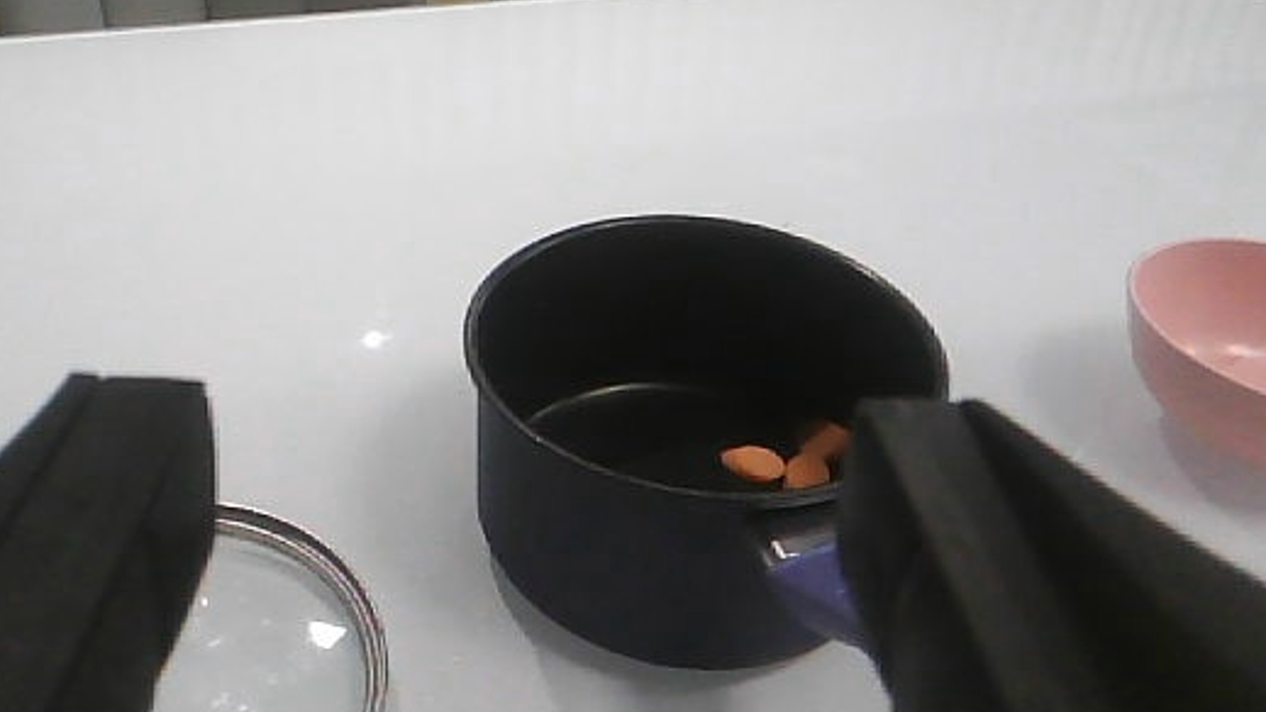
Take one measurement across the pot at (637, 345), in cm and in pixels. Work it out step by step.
Real size ≈ 17.0 cm
Opposite edges: (599, 645), (752, 226)
Apparent size = √((752 − 599)² + (645 − 226)²) = 446 px
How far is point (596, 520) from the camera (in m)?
0.38
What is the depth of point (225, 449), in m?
0.49
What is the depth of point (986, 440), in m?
0.10
